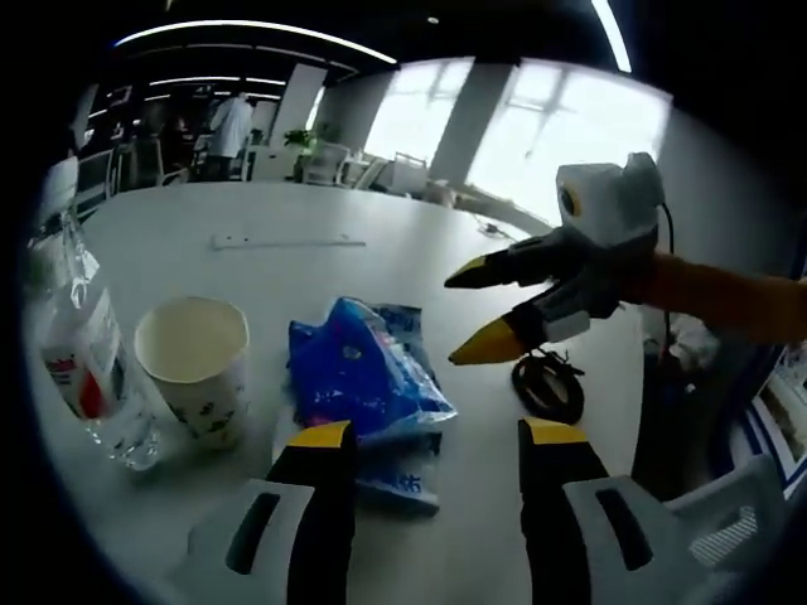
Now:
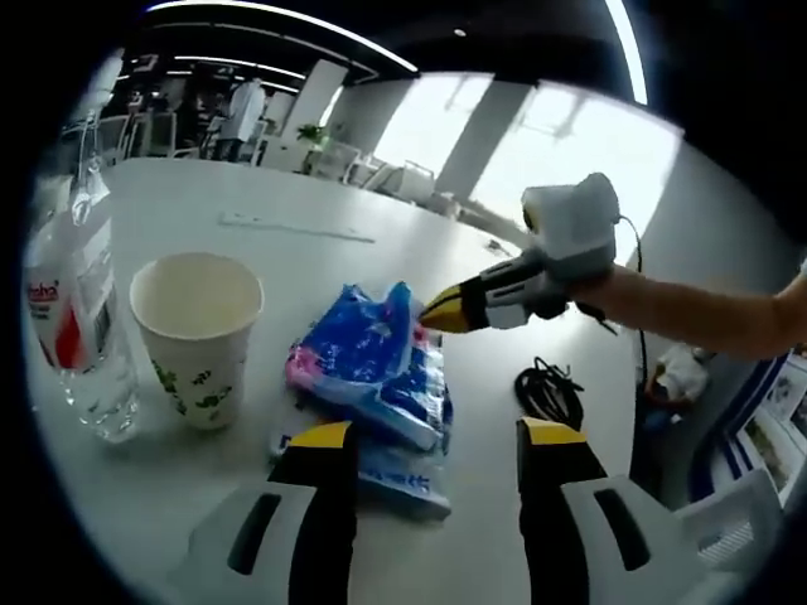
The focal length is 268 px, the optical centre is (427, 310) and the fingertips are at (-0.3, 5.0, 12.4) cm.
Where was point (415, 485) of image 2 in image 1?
[406, 485]
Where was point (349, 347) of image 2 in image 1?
[342, 364]
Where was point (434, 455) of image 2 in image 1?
[425, 455]
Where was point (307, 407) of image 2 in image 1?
[304, 421]
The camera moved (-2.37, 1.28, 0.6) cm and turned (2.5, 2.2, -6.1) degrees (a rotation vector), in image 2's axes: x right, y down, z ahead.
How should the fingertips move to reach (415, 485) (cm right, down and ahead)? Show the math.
In image 1: (406, 485)
Lens distortion: too large to triangulate
Depth: about 13.0 cm
Right of the camera: about -0.7 cm
Down from the camera: about 10.1 cm
Offset = (right, down, depth) - fingertips = (-0.7, 10.1, 13.0) - (-0.3, 5.0, 12.4) = (-0.4, 5.1, 0.6) cm
Would the fingertips close on that exact spot? no
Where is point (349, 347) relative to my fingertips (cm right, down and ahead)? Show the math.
In image 1: (342, 364)
Lens distortion: too large to triangulate
Depth: about 18.4 cm
Right of the camera: about -5.6 cm
Down from the camera: about 2.6 cm
Offset = (right, down, depth) - fingertips = (-5.6, 2.6, 18.4) - (-0.3, 5.0, 12.4) = (-5.3, -2.4, 6.0) cm
Would the fingertips close on that exact spot? no
